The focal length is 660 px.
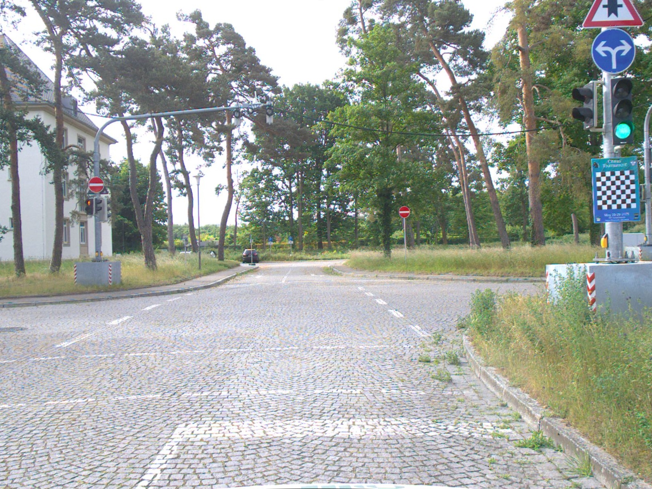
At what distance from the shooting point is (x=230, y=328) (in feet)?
40.9

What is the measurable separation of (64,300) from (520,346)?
17.7 m

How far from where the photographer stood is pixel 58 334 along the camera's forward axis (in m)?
12.6

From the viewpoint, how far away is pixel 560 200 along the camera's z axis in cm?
3897

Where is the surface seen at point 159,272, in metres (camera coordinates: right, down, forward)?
(-7.84, 1.26, 30.89)

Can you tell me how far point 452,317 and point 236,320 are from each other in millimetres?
4524

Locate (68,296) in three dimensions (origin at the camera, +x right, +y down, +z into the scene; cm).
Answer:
(-916, 174, 2330)

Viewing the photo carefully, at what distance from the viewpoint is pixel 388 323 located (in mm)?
12769

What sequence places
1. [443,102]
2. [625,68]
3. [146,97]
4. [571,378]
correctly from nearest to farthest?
[571,378]
[625,68]
[146,97]
[443,102]

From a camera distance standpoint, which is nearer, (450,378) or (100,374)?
(450,378)

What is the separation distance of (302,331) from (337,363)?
3.20 m

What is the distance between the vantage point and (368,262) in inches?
1585

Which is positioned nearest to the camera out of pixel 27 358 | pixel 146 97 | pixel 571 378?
pixel 571 378

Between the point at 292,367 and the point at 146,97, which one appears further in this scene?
the point at 146,97

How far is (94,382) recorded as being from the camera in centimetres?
796

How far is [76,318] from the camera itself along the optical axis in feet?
51.0

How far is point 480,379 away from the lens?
758 cm

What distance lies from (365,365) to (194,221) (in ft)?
179

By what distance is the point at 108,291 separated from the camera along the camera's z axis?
24.8m

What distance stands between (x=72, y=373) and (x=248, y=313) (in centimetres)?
679

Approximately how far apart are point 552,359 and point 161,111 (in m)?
24.1

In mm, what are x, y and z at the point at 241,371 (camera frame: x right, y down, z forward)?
(-1048, 1512, 8193)

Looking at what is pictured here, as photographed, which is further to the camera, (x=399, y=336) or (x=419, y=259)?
(x=419, y=259)
